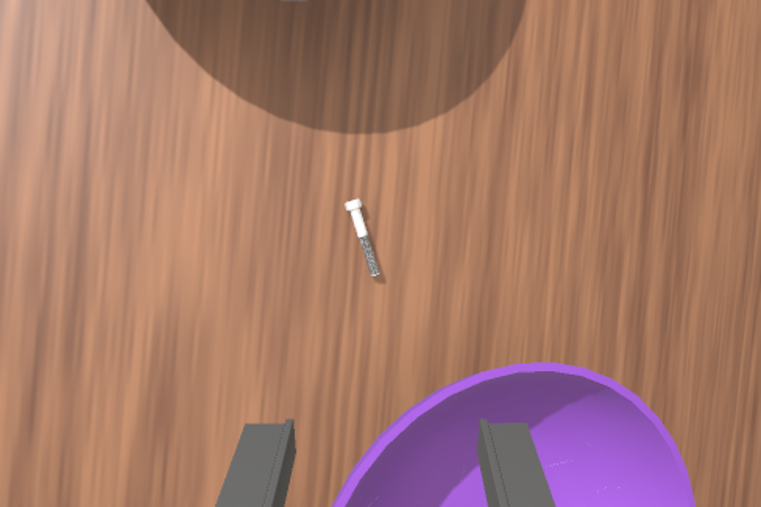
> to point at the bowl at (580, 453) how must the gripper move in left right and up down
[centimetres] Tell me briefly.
Correction is 8.1cm to the right and 8.6cm down.
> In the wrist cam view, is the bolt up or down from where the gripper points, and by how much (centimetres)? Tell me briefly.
Jog 0.8cm up.
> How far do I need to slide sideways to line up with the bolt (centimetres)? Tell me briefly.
It comes to 1.0cm to the left.
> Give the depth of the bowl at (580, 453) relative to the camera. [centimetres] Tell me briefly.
Looks like 23.9cm.
